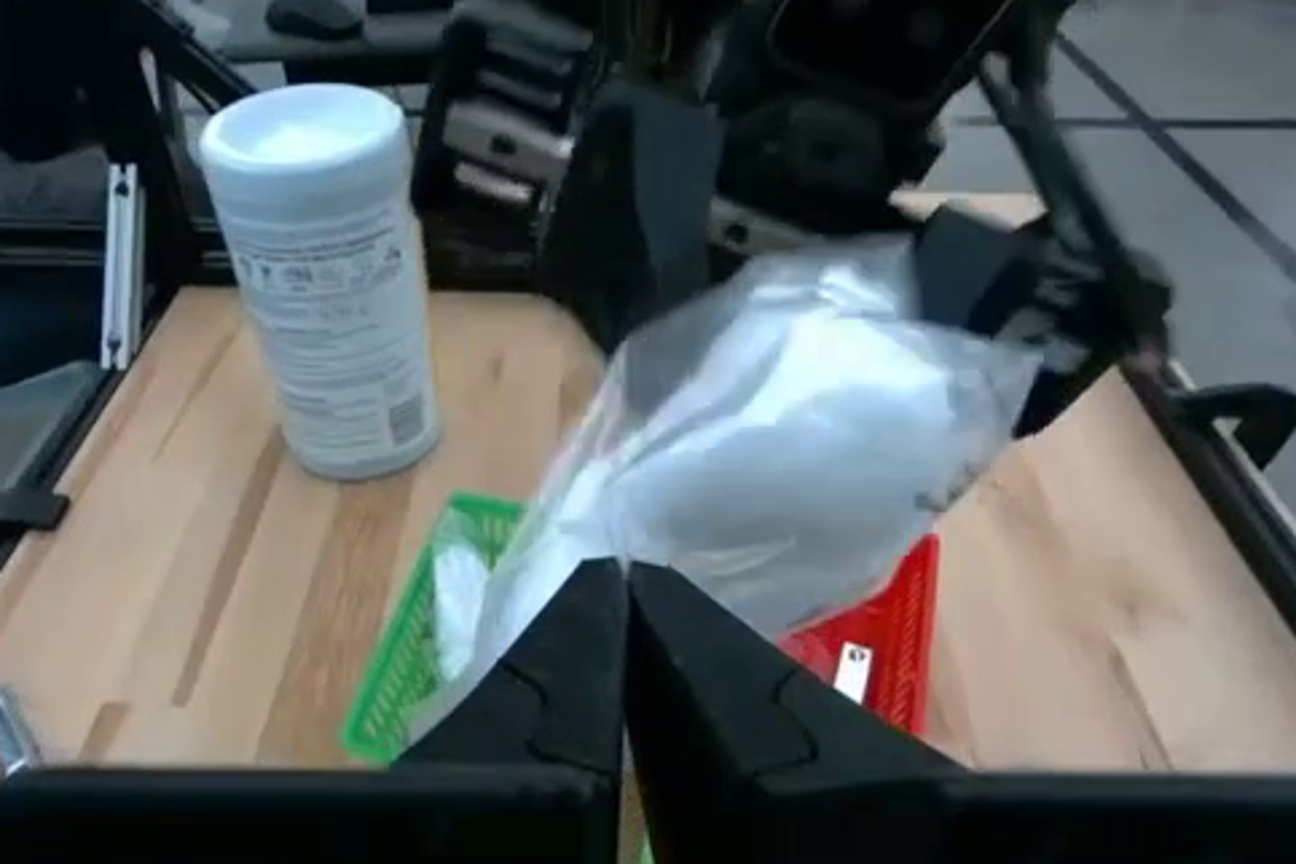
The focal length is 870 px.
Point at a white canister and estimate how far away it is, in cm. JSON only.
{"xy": [304, 146], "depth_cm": 42.8}
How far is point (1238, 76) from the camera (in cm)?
324.8
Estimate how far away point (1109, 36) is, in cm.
361.0
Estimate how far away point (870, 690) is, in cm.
43.7
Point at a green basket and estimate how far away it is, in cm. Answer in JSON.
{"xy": [398, 680], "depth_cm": 41.3}
